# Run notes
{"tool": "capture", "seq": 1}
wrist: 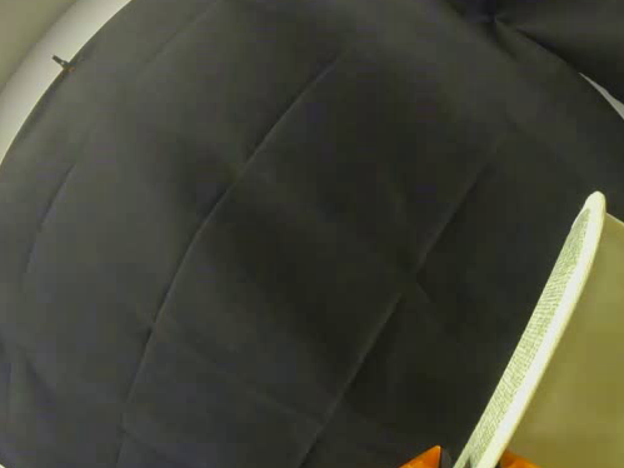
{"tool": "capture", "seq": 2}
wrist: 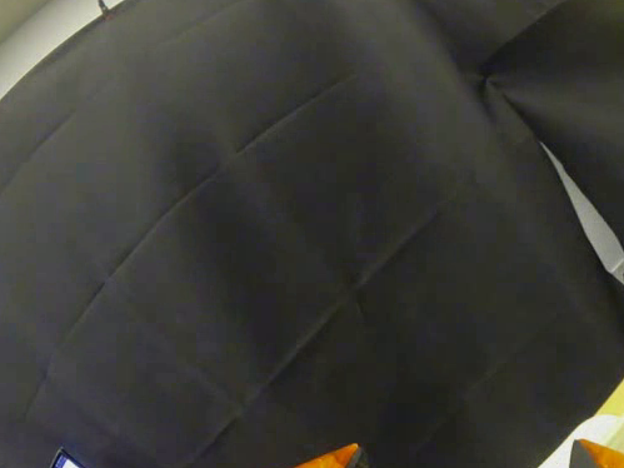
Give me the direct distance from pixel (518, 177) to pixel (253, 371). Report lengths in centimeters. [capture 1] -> 64.3
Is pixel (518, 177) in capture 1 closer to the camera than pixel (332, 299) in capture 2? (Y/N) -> Y
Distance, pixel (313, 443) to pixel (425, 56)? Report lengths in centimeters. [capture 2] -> 100.0
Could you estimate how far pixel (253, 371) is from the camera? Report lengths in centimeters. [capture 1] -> 74.5
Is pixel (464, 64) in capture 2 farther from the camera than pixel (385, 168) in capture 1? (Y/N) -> Y
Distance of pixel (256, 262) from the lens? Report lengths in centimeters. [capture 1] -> 74.9
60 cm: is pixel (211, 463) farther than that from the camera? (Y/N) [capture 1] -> Y
